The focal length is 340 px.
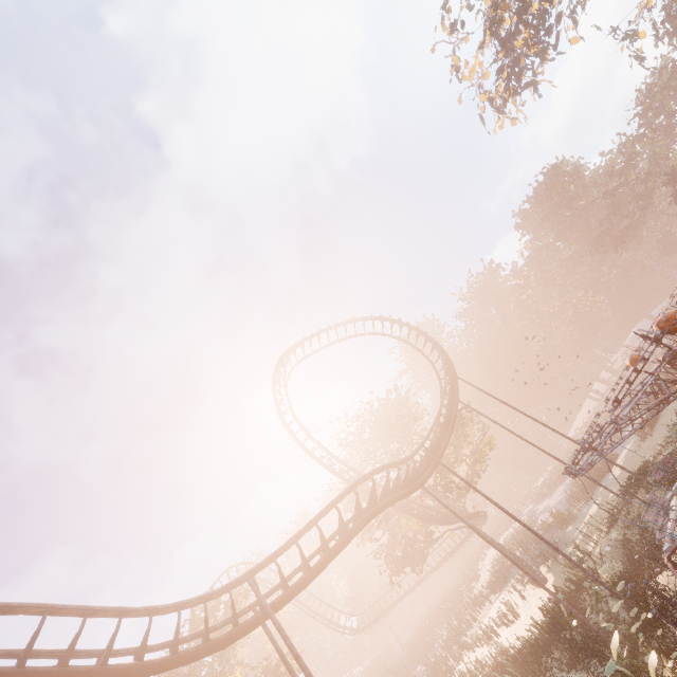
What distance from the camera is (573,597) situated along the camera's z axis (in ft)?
54.0

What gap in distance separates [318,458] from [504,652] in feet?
52.2

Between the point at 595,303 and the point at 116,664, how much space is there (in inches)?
3748

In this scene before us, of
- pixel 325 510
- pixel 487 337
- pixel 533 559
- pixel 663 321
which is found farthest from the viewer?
pixel 487 337

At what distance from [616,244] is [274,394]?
5543cm

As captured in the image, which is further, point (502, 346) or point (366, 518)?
point (502, 346)

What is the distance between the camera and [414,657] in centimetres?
3559

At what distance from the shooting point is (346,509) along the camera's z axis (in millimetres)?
31625

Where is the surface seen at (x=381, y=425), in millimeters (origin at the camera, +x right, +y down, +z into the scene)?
(3830, 7803, 30266)

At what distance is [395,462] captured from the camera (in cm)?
1567

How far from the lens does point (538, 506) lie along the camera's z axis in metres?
45.4

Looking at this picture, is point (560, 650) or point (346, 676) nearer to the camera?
point (560, 650)

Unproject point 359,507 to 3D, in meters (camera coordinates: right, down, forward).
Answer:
(0.81, 6.60, 13.25)

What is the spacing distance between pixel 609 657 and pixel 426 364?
216ft

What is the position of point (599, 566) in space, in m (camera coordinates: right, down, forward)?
(13.28, 11.61, 17.23)

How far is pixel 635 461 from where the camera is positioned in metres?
23.2

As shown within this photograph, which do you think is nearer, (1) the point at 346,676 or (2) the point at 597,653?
(2) the point at 597,653

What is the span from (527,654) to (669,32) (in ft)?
234

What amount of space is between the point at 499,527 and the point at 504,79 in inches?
2334

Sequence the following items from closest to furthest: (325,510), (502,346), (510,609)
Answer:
(325,510)
(510,609)
(502,346)

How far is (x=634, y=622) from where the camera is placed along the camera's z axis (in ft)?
38.7

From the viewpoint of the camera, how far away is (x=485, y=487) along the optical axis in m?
79.8

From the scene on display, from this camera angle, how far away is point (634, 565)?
49.6 feet
